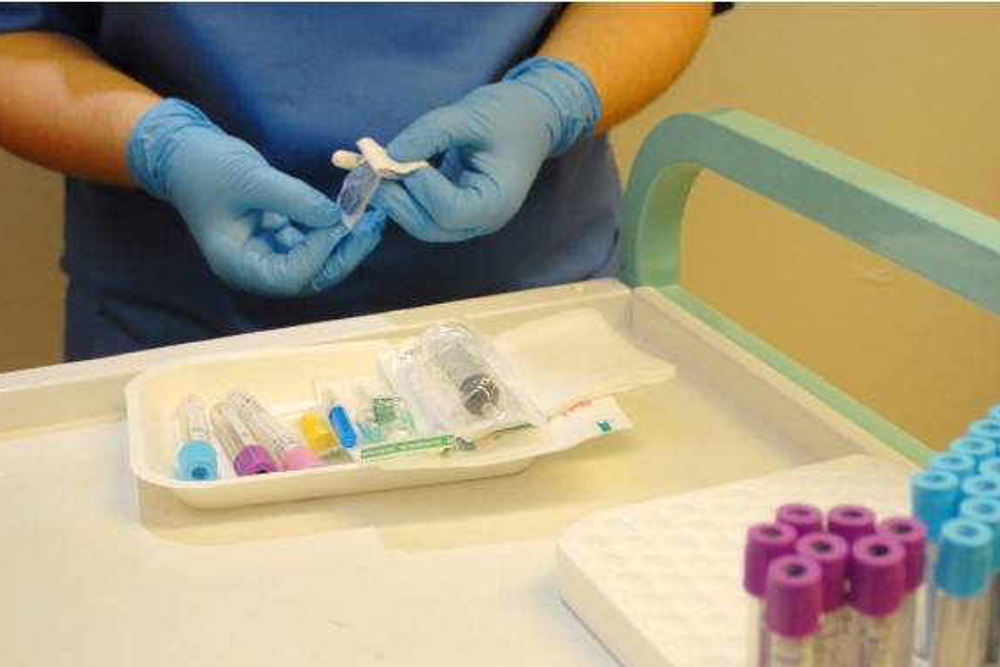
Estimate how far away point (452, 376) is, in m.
1.159
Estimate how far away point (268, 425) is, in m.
1.143
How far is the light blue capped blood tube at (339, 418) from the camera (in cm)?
114.8
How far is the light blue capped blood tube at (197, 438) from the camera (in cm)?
112.2
